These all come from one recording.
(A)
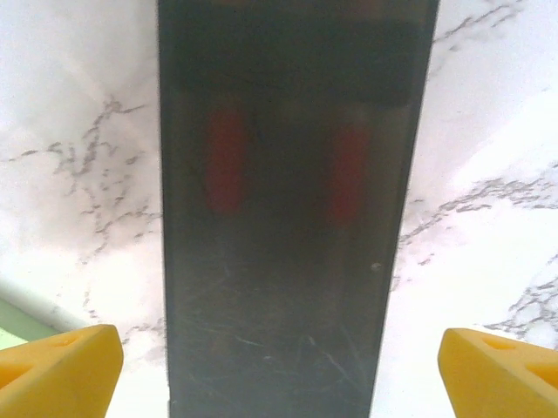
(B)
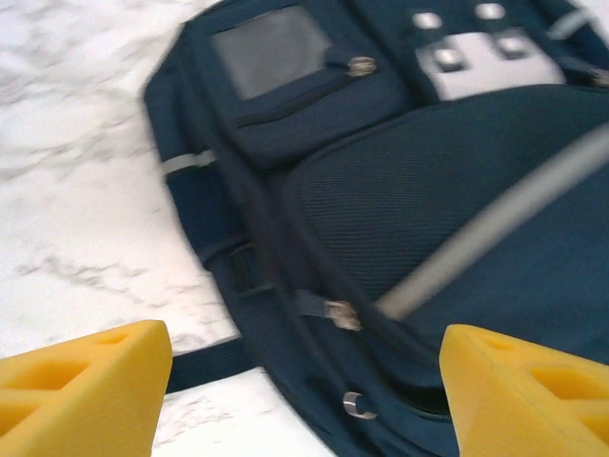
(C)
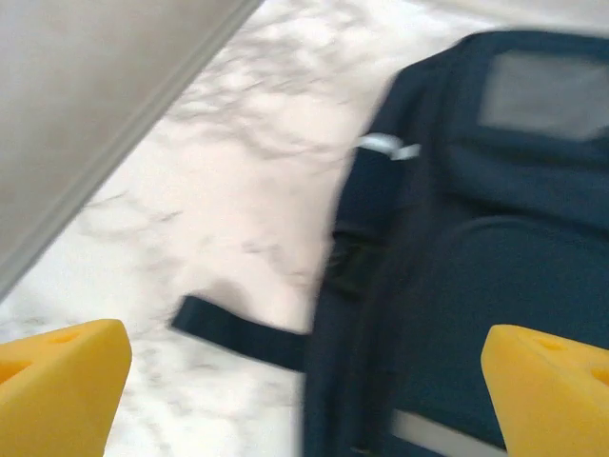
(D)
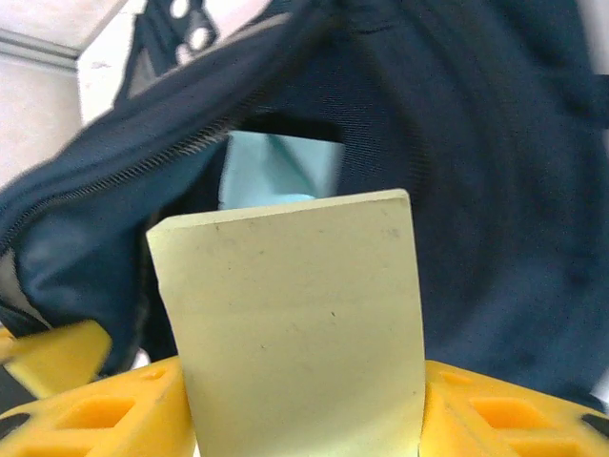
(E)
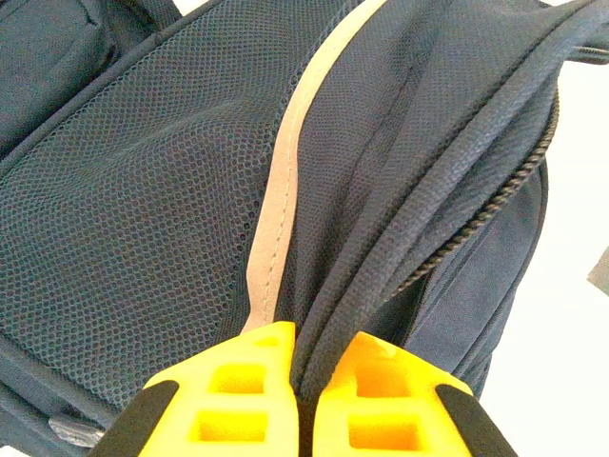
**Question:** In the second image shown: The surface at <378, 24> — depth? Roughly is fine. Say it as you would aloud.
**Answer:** twenty-nine centimetres

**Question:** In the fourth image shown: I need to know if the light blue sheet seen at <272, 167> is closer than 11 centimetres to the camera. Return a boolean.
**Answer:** false

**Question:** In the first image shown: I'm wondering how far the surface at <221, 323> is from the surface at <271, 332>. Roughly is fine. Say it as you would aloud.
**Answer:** two centimetres

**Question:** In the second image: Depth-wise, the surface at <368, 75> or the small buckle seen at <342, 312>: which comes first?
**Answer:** the small buckle seen at <342, 312>

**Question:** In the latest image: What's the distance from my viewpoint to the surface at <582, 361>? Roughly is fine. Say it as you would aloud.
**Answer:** thirty-six centimetres

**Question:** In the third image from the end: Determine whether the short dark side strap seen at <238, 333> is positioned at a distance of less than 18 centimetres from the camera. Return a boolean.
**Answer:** false

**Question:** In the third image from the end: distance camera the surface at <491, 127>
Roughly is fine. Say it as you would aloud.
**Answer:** twenty-four centimetres

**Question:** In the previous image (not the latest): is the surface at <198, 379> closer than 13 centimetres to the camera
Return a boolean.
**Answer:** true

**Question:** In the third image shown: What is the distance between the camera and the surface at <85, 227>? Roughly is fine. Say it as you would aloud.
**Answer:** thirty centimetres

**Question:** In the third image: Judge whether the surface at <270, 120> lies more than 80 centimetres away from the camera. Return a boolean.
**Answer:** false

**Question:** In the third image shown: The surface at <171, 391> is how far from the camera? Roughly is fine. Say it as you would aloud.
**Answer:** twenty-four centimetres

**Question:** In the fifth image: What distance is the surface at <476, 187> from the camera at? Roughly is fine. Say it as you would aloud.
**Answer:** seven centimetres

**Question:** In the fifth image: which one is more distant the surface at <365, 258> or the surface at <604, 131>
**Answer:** the surface at <604, 131>

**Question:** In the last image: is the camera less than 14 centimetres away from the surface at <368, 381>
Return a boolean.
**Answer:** true

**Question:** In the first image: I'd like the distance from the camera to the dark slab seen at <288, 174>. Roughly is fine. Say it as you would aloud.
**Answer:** eleven centimetres

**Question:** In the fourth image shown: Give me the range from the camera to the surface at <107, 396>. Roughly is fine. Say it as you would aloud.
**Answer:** seven centimetres

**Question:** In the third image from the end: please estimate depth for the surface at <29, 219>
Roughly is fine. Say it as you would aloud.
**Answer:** thirty-one centimetres

